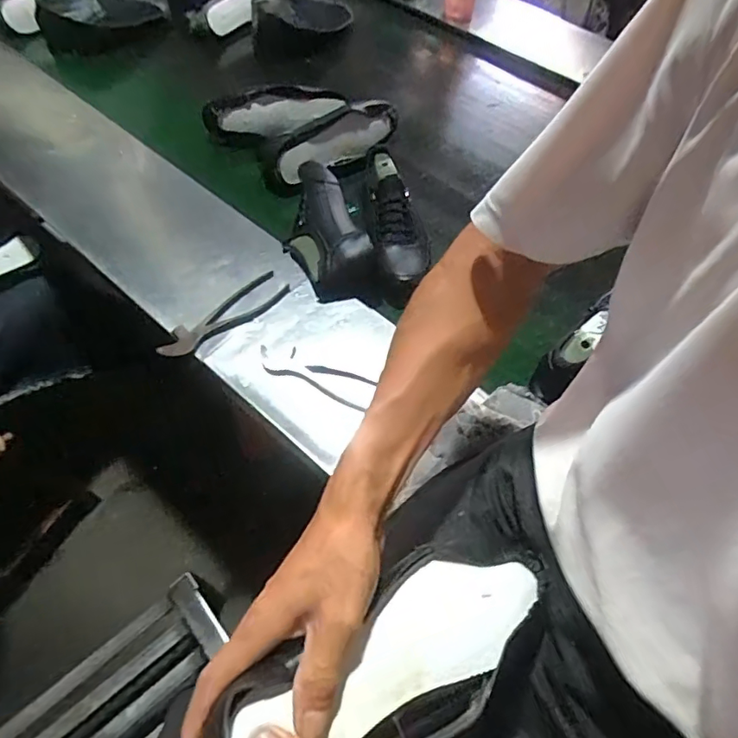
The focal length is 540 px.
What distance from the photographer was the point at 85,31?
121.1cm

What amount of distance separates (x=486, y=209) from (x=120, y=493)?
4.116 feet

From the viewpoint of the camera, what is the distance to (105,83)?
1.405 m

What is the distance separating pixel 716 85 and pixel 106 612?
1461 millimetres

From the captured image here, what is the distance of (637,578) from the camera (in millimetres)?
335

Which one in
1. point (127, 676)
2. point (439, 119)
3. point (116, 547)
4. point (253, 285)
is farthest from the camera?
point (116, 547)

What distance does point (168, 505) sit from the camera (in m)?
1.399

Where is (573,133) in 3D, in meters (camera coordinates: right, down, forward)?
(0.119, -0.138, 0.302)

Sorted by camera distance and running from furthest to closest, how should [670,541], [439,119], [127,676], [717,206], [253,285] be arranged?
[439,119] → [127,676] → [253,285] → [670,541] → [717,206]

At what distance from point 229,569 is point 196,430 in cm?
34.4

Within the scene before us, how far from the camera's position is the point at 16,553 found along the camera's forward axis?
1181 millimetres

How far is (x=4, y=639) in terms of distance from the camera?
116.8 cm

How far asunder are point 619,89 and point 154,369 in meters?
1.137

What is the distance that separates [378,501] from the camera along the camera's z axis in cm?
36.8

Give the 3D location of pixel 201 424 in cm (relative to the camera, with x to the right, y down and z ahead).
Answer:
(-41.8, 13.8, 137.7)

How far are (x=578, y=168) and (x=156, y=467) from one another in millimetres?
1294

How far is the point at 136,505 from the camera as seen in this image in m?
1.355

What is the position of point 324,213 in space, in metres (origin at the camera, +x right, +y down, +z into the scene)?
(-0.067, -0.237, 0.812)

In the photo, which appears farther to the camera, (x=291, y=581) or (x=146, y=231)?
(x=146, y=231)

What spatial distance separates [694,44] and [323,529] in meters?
0.337

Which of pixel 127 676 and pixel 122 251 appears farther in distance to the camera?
pixel 127 676

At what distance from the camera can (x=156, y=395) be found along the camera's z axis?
1.257 meters

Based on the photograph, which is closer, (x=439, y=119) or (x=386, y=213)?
(x=386, y=213)
